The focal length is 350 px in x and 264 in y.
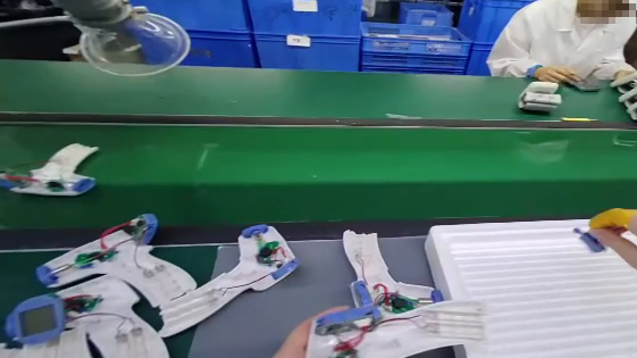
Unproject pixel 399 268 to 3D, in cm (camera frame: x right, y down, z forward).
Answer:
(9.6, 13.8, 41.7)

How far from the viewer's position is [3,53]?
1914 millimetres

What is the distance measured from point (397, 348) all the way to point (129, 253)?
335 millimetres

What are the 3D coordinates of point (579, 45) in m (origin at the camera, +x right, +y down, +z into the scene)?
(0.870, -0.593, 0.975)

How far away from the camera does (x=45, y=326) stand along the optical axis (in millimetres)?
381

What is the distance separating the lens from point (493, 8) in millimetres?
1591

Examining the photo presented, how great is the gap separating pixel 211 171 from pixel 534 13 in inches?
45.85

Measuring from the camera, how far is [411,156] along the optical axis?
1.15 m

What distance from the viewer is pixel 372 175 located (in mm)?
1151

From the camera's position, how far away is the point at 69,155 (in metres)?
0.67

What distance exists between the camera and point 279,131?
1.00 metres

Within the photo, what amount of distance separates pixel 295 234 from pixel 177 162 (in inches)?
25.01

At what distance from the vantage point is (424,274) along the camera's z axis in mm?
411

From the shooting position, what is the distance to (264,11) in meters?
1.69

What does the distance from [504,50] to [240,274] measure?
4.014ft

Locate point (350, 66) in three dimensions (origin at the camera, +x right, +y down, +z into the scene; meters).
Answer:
(0.186, -0.869, 1.973)
